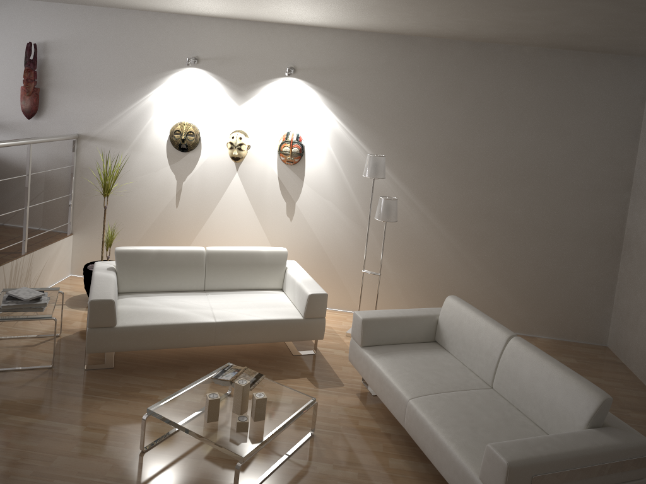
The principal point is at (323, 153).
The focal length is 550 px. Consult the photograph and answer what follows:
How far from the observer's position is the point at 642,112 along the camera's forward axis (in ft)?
17.0

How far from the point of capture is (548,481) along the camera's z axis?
2.54m

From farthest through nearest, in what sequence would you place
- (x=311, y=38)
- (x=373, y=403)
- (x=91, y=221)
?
(x=91, y=221), (x=311, y=38), (x=373, y=403)

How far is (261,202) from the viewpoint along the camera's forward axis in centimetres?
557

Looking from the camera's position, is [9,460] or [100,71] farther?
[100,71]

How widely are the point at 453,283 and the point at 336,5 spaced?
3007mm

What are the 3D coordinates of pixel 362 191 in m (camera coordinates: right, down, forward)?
(0.39, 0.38, 5.47)

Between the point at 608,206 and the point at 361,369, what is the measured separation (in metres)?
3.00

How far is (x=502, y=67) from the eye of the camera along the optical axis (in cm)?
525

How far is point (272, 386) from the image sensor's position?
354 cm

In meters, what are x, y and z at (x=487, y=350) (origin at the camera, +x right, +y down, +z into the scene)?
(1.08, 1.29, 3.60)

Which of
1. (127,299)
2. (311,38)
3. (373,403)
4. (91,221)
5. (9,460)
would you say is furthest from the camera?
(91,221)

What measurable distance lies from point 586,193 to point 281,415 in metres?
3.64

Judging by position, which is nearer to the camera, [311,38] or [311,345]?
[311,345]

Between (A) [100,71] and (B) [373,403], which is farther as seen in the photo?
(A) [100,71]

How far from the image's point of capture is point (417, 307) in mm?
5529

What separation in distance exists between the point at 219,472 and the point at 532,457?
5.45 feet

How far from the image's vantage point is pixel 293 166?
5511 mm

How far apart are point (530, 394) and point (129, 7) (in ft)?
15.5

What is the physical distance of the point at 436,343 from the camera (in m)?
4.12

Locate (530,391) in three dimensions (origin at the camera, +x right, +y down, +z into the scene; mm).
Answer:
(1203, 1383, 3208)

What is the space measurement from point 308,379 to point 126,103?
324 cm

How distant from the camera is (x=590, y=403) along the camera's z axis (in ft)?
9.40
